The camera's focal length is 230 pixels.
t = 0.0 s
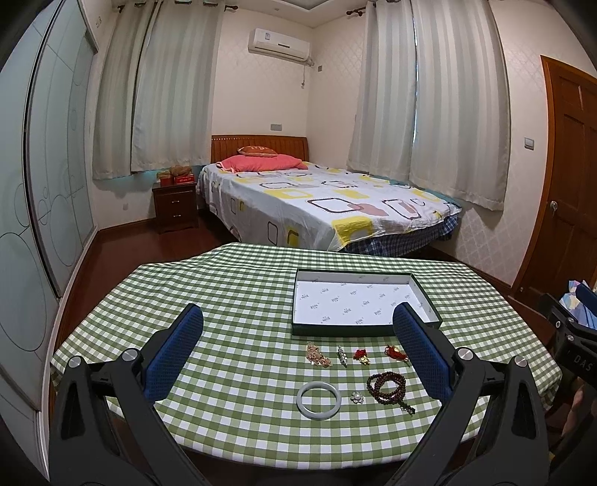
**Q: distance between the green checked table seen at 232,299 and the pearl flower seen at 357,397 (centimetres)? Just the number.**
35.8

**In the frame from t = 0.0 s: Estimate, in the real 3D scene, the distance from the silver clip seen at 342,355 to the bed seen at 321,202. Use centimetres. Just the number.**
85.1

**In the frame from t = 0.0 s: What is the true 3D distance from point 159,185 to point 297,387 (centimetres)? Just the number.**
238.9

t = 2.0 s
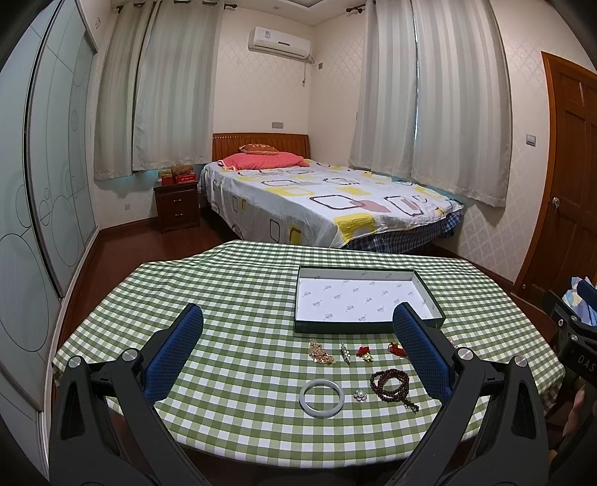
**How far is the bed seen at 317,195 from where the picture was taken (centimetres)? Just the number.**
118.8

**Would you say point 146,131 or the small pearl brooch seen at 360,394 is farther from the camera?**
point 146,131

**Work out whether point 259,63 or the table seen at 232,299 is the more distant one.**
point 259,63

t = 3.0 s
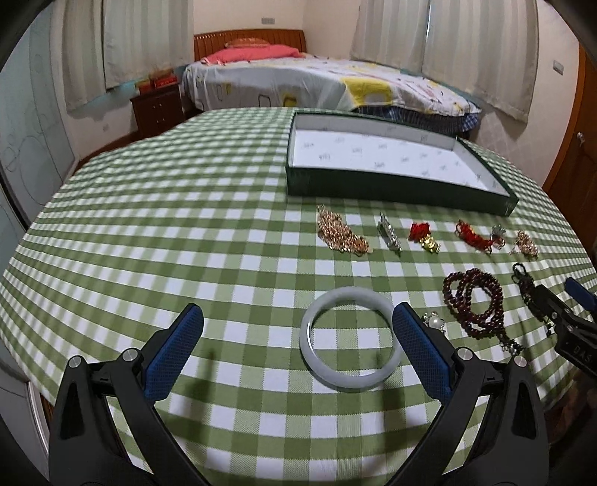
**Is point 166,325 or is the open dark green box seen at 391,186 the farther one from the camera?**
open dark green box seen at 391,186

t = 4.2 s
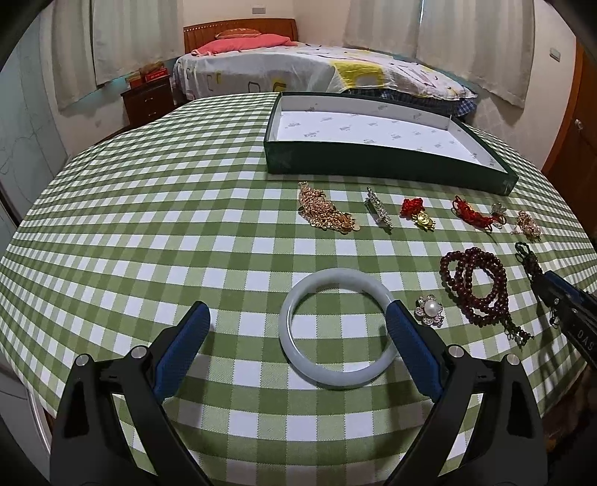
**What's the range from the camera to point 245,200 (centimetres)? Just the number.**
19.3

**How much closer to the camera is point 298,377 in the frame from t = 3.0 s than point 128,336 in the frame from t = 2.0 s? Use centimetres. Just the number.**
23.3

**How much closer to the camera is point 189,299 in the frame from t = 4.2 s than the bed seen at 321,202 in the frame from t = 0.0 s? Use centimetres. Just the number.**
99.6

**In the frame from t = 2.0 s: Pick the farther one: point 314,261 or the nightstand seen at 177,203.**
nightstand seen at 177,203

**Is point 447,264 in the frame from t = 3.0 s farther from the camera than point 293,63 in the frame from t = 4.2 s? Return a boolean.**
False

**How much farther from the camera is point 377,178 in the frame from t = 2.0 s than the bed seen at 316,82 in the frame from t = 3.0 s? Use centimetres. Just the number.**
141.8

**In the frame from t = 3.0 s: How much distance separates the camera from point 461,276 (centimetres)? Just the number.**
16.6

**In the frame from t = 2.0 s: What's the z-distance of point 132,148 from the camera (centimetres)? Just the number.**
176.9

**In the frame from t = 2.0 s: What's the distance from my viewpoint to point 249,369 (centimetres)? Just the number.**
34.1

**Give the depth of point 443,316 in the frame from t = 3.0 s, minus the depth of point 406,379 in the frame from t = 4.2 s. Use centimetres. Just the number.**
4.5

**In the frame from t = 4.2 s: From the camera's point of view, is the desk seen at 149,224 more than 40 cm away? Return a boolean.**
False

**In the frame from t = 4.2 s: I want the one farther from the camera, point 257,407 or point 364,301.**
point 364,301

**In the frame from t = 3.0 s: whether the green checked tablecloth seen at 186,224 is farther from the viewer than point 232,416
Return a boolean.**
True

